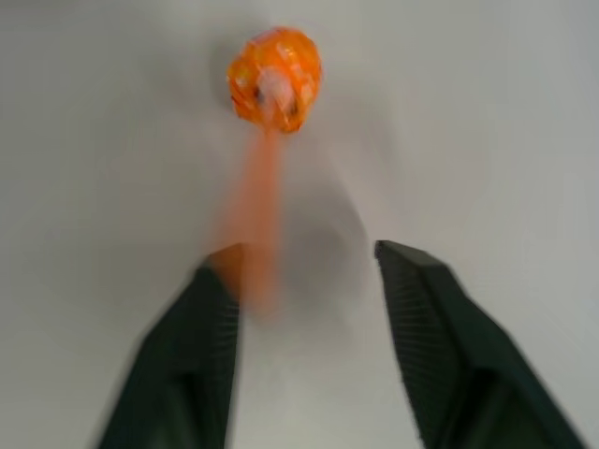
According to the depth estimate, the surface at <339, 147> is 0.110 m from the camera.
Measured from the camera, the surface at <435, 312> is 0.067 m away.
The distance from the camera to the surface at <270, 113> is 0.095 m.
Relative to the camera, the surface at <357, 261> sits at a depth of 0.103 m.
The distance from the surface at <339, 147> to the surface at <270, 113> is 0.025 m.
